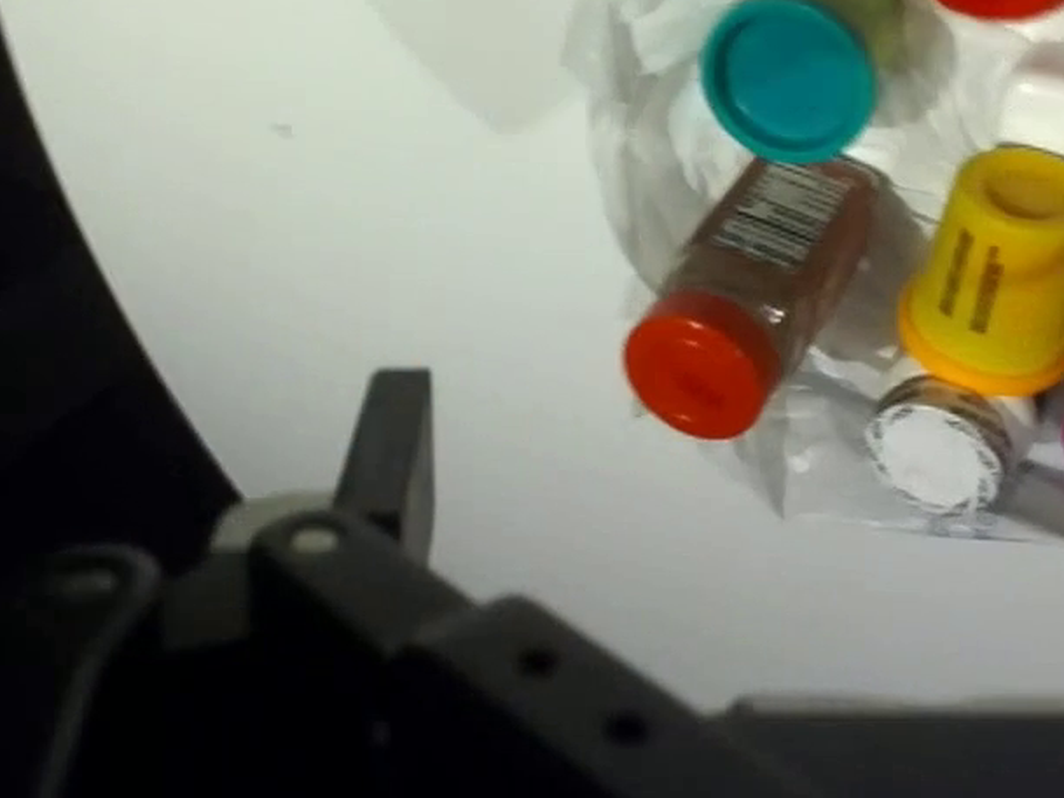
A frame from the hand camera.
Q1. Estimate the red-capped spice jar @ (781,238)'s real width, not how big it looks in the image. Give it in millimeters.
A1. Roughly 47 mm.

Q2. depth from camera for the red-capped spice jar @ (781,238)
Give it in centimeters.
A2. Roughly 38.7 cm from the viewpoint.

